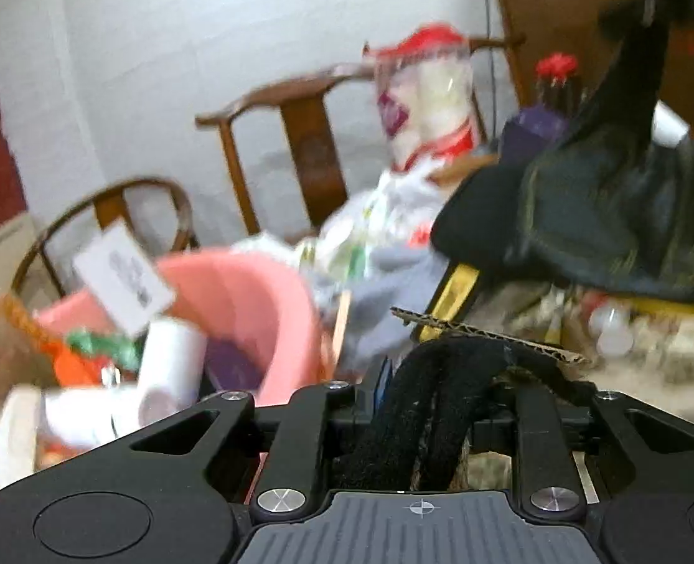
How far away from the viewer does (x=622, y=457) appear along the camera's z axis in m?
0.065

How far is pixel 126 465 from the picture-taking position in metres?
0.070

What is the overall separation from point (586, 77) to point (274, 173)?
97.5 centimetres

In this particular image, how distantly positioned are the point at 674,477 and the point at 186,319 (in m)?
0.365

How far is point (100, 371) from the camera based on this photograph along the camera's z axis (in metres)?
0.266

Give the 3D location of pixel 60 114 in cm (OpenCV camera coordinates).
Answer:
(-98.0, -52.3, 126.4)

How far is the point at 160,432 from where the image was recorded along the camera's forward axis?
8.5 centimetres

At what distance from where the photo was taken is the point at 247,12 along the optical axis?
1.194 m

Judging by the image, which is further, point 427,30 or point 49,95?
point 49,95

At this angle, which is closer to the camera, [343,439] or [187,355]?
[343,439]

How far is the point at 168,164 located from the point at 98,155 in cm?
26.8

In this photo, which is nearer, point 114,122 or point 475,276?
point 475,276

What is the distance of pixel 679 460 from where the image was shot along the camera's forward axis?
0.058 m

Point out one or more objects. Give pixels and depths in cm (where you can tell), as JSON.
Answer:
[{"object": "black strap", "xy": [419, 417]}, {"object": "pink basin", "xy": [251, 292], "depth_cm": 31.3}]

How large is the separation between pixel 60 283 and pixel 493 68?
1573 mm

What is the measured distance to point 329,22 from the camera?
1.251 meters

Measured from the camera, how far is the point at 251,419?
0.097 meters

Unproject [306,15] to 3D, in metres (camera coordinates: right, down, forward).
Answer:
(-0.145, -0.785, 1.228)
